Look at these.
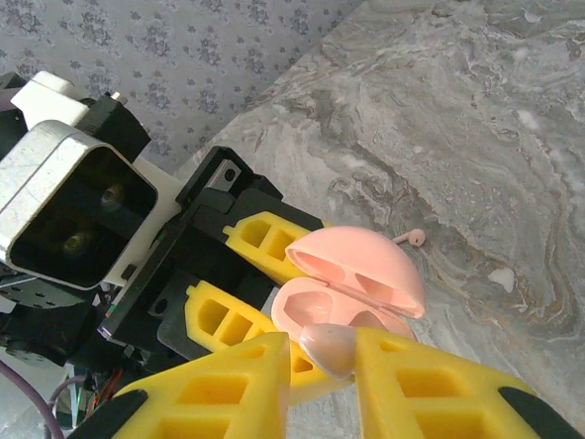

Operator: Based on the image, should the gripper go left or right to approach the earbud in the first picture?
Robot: right
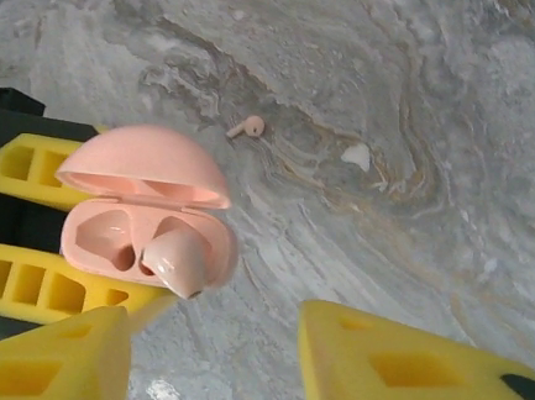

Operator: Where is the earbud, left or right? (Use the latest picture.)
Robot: left
